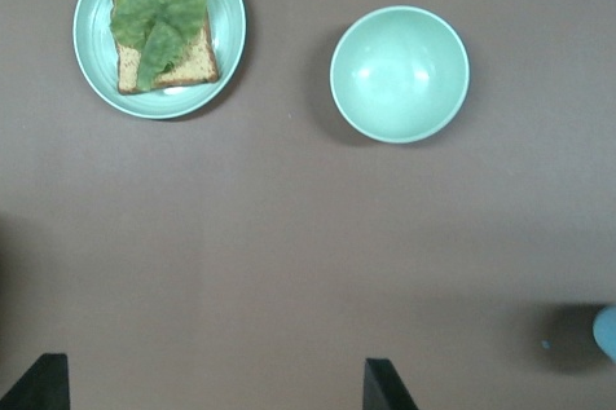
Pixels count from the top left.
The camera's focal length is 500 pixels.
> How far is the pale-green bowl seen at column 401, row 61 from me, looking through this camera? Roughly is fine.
54 cm
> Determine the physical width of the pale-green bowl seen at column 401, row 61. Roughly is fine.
14 cm
